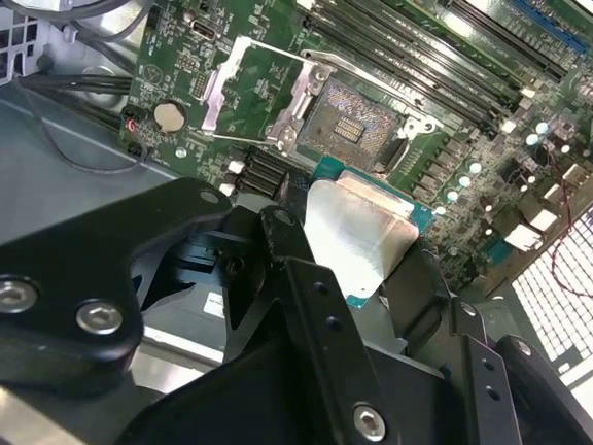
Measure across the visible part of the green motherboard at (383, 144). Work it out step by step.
Actual span ≈ 33.3 cm
Edges: (124, 144), (589, 144)
Apparent span = 589 − 124 = 465 px
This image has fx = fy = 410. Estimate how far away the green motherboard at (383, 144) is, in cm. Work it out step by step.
Depth = focal length × actual span / apparent span = 410 × 33.3 / 465 = 29.4 cm
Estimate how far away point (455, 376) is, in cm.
9.0
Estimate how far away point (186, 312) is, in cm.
22.1
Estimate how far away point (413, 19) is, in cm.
24.1
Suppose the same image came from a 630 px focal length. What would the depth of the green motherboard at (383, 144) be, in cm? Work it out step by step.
Depth = focal length × actual span / apparent span = 630 × 33.3 / 465 = 45.1 cm
